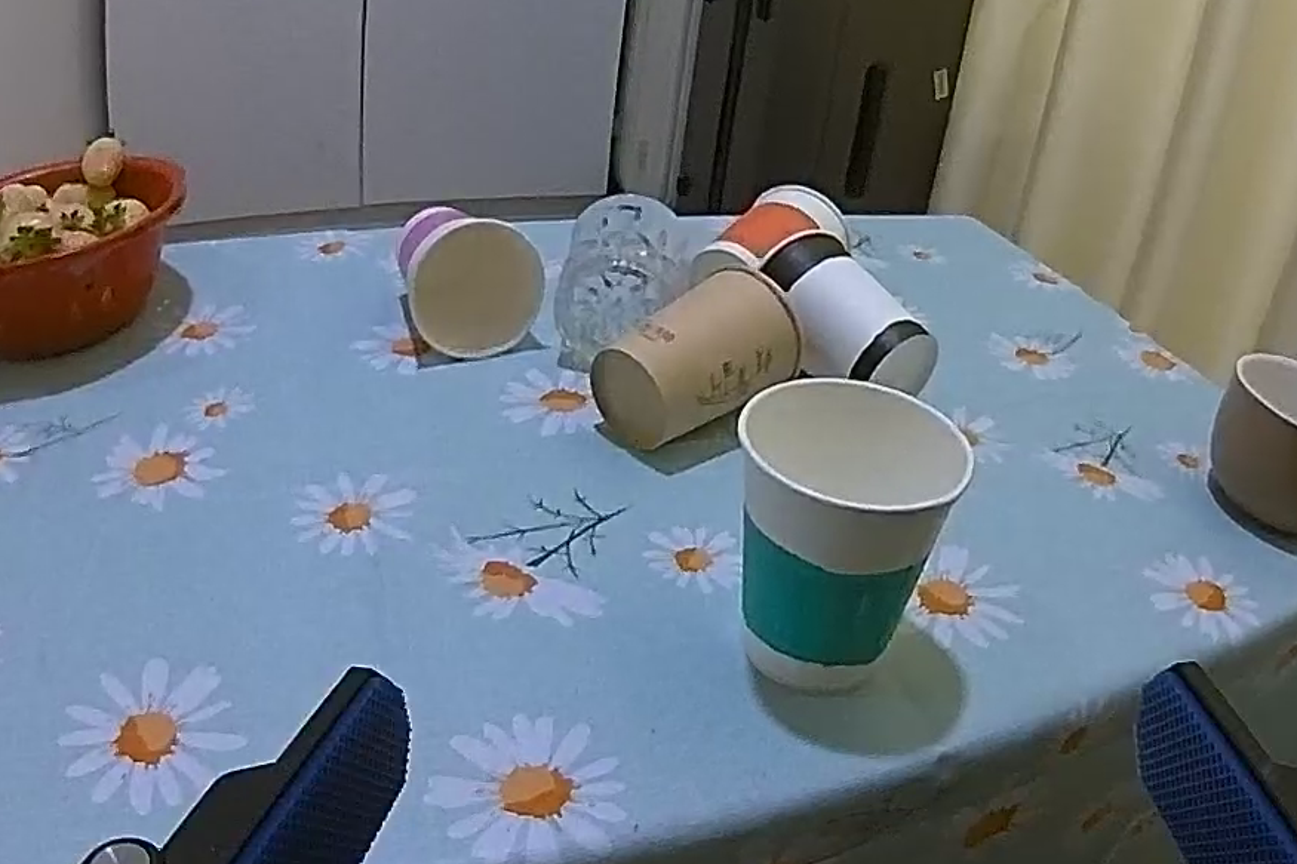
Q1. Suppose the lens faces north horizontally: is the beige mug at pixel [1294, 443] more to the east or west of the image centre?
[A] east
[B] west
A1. A

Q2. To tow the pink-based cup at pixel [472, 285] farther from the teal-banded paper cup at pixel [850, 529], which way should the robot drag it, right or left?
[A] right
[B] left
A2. B

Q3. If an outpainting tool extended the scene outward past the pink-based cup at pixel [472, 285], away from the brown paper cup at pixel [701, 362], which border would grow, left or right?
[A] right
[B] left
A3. B

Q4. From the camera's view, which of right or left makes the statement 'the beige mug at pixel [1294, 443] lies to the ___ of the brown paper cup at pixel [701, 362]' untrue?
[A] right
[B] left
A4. B

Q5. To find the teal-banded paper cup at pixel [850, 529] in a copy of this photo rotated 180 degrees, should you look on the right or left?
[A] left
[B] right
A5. A

